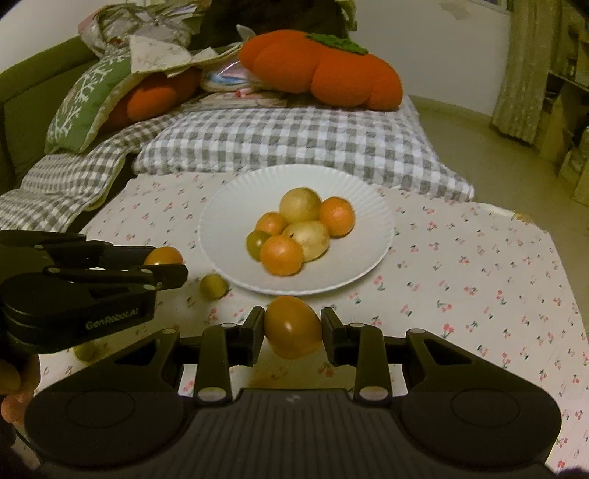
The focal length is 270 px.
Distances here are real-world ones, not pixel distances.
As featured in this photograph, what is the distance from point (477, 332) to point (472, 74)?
7.561ft

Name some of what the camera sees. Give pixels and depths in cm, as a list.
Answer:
- small yellow-green fruit [212, 286]: 26.7 cm
- egg-shaped orange fruit [293, 328]: 13.1 cm
- white plate [228, 206]: 32.7 cm

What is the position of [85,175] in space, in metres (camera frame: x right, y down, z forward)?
(-0.415, -0.149, 0.421)

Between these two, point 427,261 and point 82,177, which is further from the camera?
point 82,177

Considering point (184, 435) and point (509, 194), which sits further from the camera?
point (509, 194)

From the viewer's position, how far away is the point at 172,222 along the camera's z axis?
1.221 feet

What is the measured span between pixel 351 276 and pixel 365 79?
1.325 ft

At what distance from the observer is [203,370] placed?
66 millimetres

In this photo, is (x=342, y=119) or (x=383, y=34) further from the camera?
(x=383, y=34)

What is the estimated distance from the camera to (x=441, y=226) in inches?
13.35

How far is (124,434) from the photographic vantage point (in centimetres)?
3.7

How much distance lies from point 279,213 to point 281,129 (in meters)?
0.20

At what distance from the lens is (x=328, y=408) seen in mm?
51

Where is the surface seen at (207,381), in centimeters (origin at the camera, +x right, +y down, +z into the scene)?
(-2.1, 3.3, 6.1)

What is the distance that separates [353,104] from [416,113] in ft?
0.99

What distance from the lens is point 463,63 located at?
1.45 meters

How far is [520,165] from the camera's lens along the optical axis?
126.5 cm

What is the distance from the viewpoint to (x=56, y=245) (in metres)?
0.13
